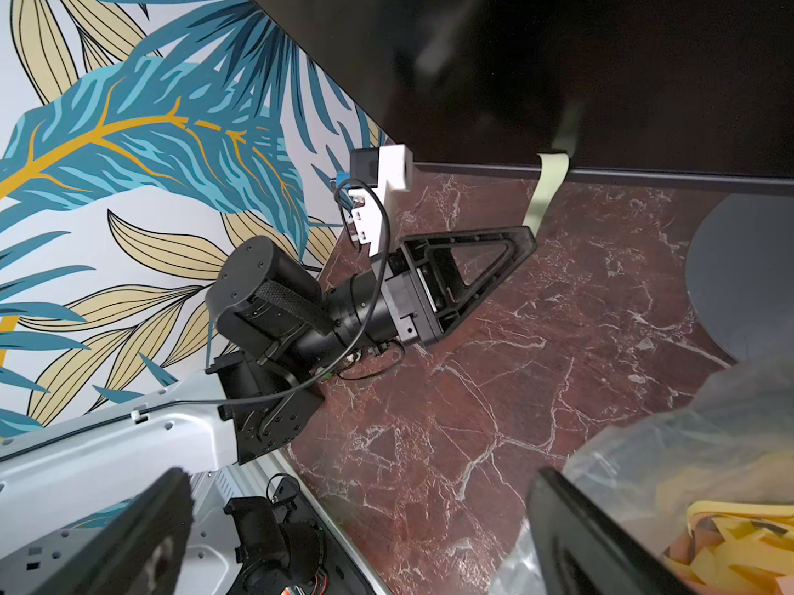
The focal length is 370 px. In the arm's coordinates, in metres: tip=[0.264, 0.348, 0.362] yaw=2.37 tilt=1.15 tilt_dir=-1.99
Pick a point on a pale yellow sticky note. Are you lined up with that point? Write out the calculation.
Pale yellow sticky note: at (555, 161)
Where the gripper would land if lowered straight down: (601, 516)
Offset right in the image ≈ 0.064 m, ignoring height (the point only appears left of the landing spot because of the viewpoint)
Offset up in the image ≈ 0.199 m
Image right, in the arm's axes = (cos(yaw), sin(yaw)) = (cos(2.37), sin(2.37)) = (-0.717, 0.697)
Image up, in the arm's axes = (-sin(yaw), cos(yaw)) = (-0.697, -0.717)
Move = offset right * image right + offset up * image up = 0.064 * (-0.717, 0.697) + 0.199 * (-0.697, -0.717) = (-0.185, -0.098) m
Target = tip + move = (0.264, 0.348) + (-0.185, -0.098) = (0.079, 0.250) m
Distance to move = sqrt((-0.185)^2 + (-0.098)^2) = 0.209 m
Lined up (within 0.02 m)? 0.209 >= 0.02, so no
